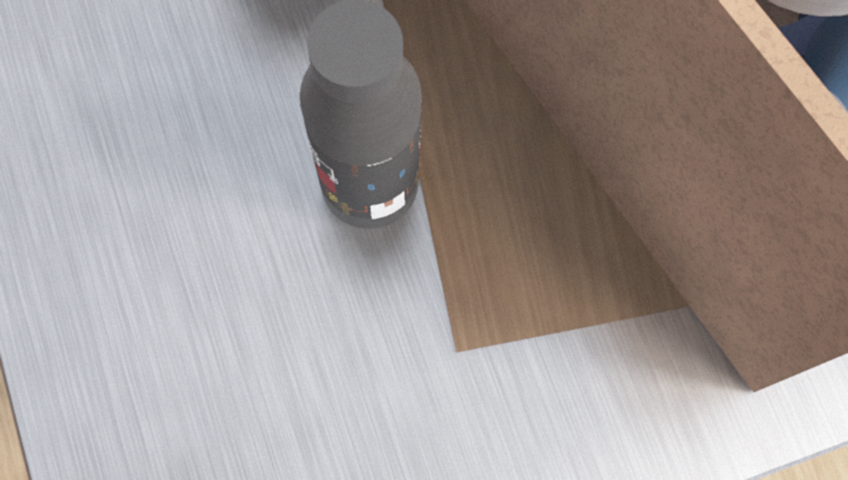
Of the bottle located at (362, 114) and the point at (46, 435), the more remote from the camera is the point at (46, 435).
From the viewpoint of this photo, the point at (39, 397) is 0.43 metres away.
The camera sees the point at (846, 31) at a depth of 0.38 metres.
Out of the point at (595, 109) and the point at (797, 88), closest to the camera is the point at (797, 88).
